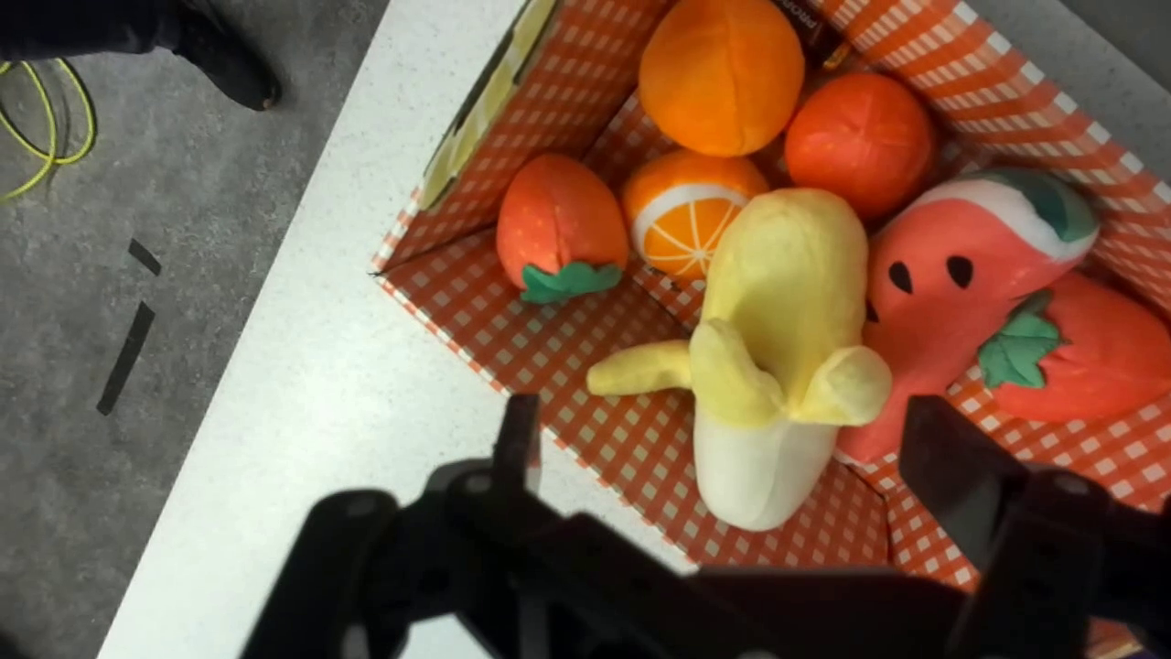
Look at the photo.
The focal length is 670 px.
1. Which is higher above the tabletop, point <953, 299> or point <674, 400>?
point <953, 299>
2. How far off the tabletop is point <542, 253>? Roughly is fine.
8cm
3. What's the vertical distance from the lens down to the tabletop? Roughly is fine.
29cm
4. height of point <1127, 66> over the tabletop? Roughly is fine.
0cm
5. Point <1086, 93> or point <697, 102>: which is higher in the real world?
point <697, 102>
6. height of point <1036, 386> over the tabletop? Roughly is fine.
5cm
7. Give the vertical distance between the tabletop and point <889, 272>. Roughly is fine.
6cm
